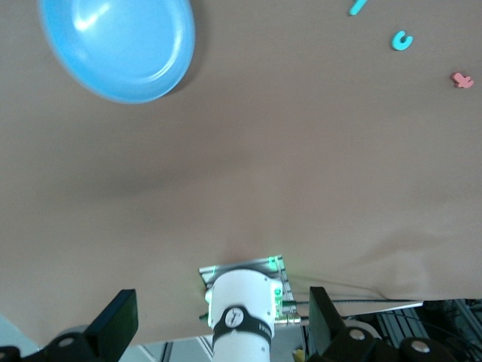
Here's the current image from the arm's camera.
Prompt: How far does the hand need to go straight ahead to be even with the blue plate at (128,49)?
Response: 27.2 centimeters

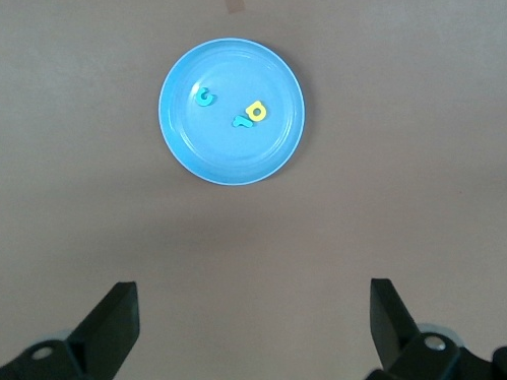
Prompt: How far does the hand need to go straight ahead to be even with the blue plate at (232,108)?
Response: 38.9 centimeters

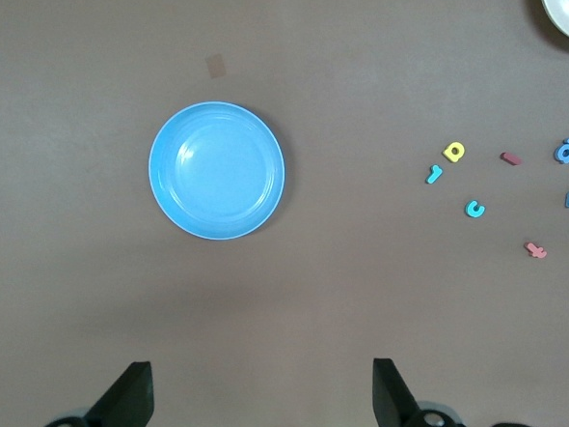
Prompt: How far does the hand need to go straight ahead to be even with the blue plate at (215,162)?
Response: 40.2 centimeters

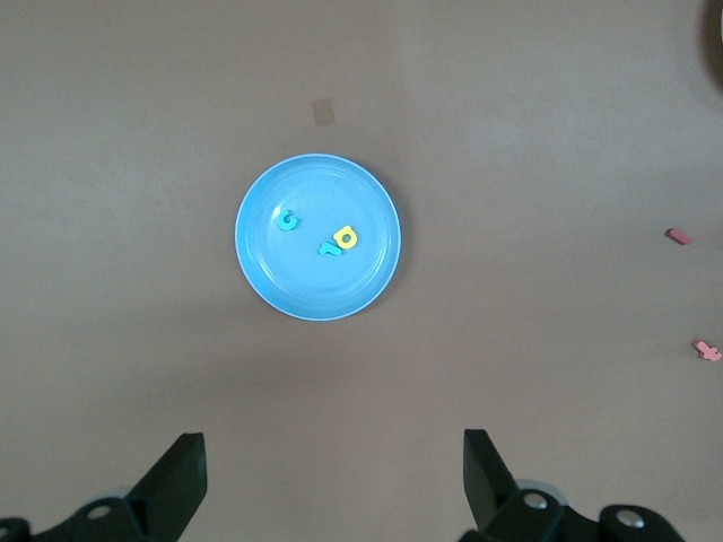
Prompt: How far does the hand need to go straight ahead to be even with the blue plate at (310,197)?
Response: 37.6 centimeters

